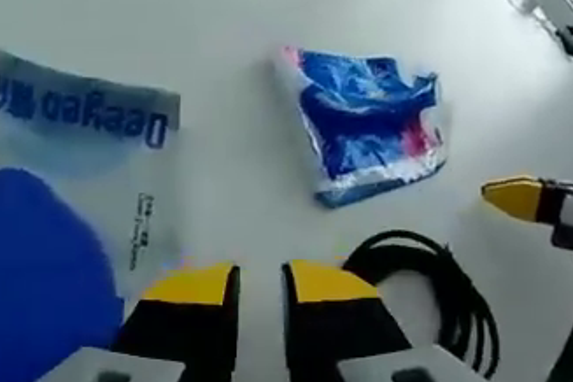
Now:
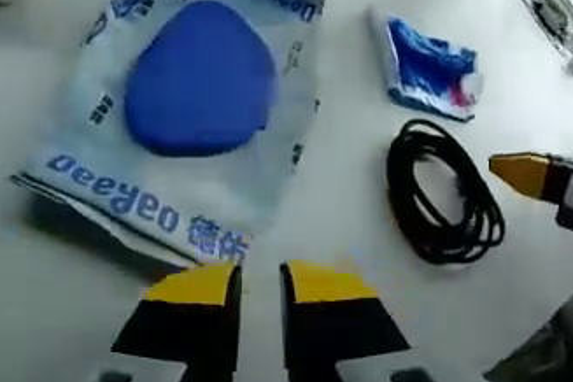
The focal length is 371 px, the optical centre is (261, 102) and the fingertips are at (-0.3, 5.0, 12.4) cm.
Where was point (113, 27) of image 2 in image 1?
out of view
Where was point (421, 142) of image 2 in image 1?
[382, 259]
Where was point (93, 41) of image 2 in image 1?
out of view
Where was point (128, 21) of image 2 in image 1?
out of view
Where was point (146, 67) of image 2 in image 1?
out of view
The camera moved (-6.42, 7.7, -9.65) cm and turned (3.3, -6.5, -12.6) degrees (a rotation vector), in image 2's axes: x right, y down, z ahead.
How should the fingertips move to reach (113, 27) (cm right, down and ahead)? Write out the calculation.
Match in image 1: out of view, so can't triangulate
Estimated depth ≈ 18.3 cm
Right of the camera ≈ -7.9 cm
Down from the camera ≈ -4.0 cm
Offset = (right, down, depth) - fingertips = (-7.9, -4.0, 18.3) - (-0.3, 5.0, 12.4) = (-7.6, -9.0, 5.9) cm
Between the fingers? no
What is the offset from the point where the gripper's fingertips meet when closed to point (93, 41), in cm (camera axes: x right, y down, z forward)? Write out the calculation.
Match in image 1: out of view, so can't triangulate
Estimated depth ≈ 16.9 cm
Right of the camera ≈ -8.3 cm
Down from the camera ≈ -3.0 cm
Offset = (right, down, depth) - fingertips = (-8.3, -3.0, 16.9) - (-0.3, 5.0, 12.4) = (-8.0, -8.0, 4.5) cm
Between the fingers? no
